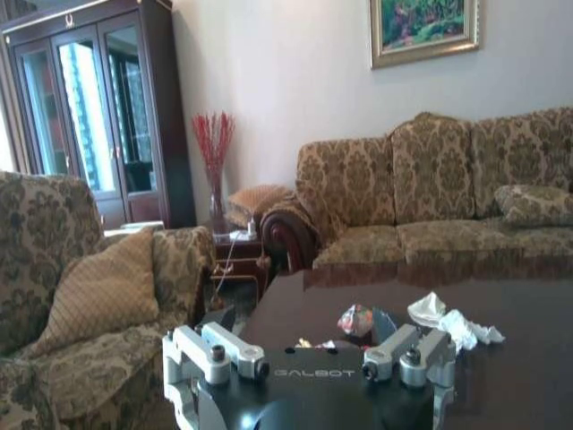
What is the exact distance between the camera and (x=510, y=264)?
108.4 cm

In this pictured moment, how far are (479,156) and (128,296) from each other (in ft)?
7.17

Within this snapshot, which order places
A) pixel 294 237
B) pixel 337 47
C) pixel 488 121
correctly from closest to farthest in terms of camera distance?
pixel 294 237 < pixel 488 121 < pixel 337 47

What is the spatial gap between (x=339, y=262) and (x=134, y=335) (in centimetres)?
104.8

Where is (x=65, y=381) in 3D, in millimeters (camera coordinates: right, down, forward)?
(-703, 388, 904)

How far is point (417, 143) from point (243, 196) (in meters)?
1.33

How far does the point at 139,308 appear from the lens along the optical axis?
117.6 centimetres

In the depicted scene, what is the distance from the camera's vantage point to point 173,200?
258.3 cm

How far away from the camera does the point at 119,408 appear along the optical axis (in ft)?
2.87

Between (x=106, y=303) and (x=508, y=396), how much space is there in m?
1.31

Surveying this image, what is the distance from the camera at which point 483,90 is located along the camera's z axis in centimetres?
219.9

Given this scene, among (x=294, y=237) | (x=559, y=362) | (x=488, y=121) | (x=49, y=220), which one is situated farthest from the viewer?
(x=488, y=121)

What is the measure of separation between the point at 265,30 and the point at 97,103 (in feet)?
5.20

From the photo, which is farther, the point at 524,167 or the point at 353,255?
the point at 524,167

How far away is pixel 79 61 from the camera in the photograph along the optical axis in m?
2.59

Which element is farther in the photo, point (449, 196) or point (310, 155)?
point (310, 155)

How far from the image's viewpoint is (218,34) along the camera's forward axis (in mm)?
2628

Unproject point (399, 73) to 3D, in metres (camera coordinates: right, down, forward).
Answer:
(0.876, -0.855, 2.328)

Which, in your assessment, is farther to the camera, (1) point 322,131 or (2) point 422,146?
(1) point 322,131

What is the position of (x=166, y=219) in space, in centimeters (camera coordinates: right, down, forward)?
(-108.5, 2.3, 253.7)

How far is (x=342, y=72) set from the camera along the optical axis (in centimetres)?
242.2

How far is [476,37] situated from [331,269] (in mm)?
1874

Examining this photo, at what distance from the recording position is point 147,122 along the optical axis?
2.48 meters
